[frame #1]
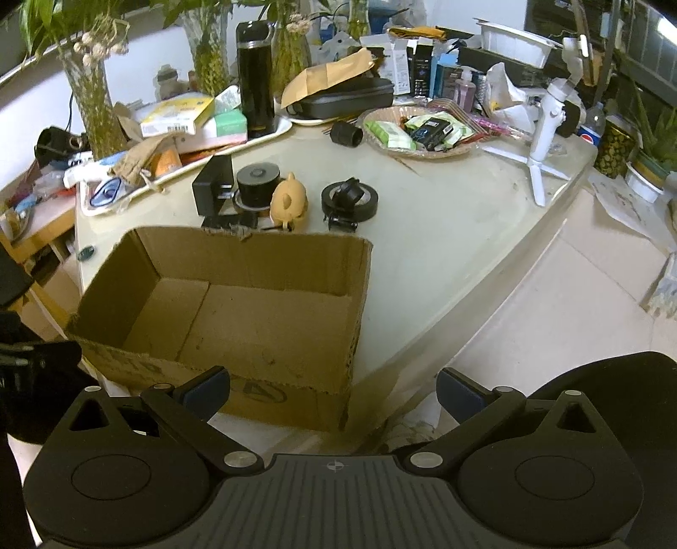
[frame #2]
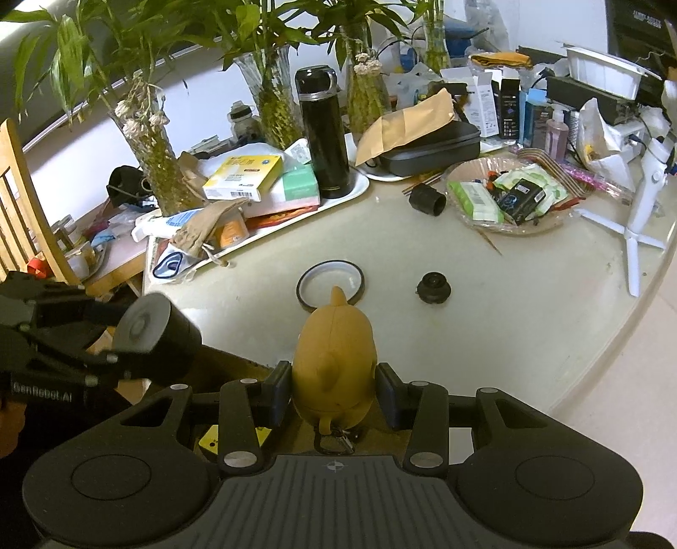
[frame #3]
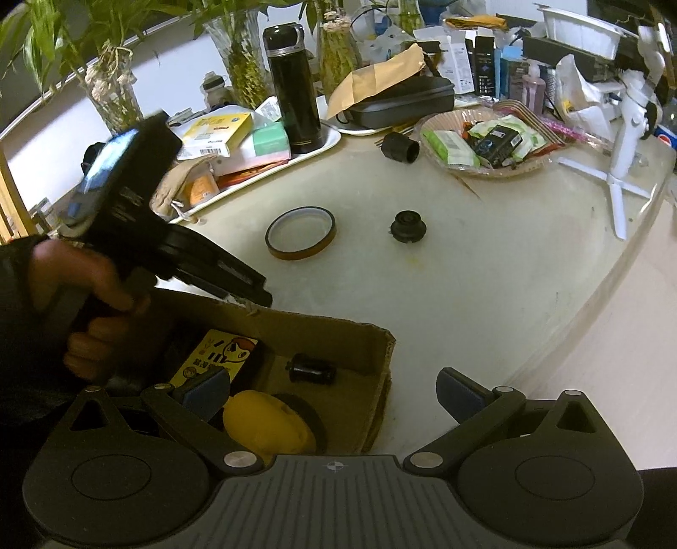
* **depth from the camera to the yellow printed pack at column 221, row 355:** 251 mm.
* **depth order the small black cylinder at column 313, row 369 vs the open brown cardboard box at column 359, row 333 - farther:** The small black cylinder.
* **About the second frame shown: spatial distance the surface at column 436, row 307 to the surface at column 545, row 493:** 331 mm.
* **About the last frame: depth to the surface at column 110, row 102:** 391 mm.
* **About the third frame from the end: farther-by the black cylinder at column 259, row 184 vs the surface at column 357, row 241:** 125 mm.
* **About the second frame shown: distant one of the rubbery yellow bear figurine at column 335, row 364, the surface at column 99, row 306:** The surface at column 99, row 306.
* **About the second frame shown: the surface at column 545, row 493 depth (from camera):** 40 mm.
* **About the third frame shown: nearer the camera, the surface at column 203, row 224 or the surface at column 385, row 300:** The surface at column 385, row 300.
